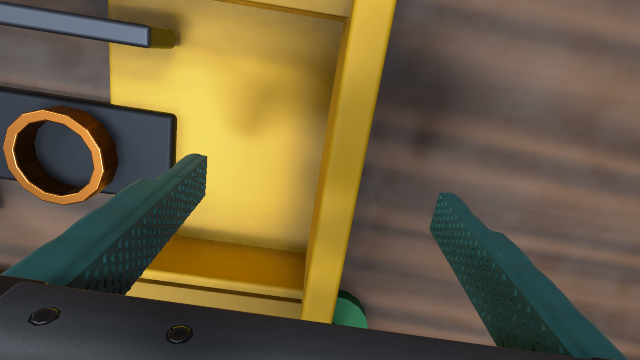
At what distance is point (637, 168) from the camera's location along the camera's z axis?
0.293m

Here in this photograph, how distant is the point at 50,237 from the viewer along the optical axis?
1.035ft

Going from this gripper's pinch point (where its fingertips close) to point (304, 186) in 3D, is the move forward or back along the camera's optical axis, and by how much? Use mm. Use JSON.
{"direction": "forward", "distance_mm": 83}

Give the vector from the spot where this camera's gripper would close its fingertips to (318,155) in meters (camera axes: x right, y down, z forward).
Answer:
(-0.002, -0.026, 0.075)

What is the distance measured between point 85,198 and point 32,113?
0.065 meters

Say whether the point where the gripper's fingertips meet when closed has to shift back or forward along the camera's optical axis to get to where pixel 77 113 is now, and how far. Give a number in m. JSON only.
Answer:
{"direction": "forward", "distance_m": 0.048}

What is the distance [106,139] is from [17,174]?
65 millimetres

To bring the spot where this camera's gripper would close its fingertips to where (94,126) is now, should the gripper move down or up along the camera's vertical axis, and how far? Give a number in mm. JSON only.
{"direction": "up", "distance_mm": 45}

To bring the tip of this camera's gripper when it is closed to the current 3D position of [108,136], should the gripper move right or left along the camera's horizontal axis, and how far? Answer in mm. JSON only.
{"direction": "left", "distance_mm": 153}

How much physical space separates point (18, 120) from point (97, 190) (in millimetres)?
66

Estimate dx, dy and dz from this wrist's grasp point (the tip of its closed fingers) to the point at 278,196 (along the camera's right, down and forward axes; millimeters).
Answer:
(-34, 5, 86)

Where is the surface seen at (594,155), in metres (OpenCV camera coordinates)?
(0.214, -0.019, 0.290)

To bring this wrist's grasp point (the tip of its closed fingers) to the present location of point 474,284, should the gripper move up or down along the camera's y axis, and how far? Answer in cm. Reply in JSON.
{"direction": "down", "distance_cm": 3.5}

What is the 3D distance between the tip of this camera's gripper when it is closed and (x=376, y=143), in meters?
0.097

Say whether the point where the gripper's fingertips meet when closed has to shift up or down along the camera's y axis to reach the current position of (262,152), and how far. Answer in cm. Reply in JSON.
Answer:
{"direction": "up", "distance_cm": 2.9}

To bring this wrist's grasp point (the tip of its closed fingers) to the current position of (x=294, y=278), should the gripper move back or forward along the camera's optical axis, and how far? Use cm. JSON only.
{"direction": "forward", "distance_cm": 6.5}

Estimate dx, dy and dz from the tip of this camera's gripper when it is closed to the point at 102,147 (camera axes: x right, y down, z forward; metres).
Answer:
(-0.151, -0.030, 0.049)

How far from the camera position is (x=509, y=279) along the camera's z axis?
129 millimetres

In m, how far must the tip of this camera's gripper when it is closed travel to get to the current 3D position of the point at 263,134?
0.092

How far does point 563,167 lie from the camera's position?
29.3cm
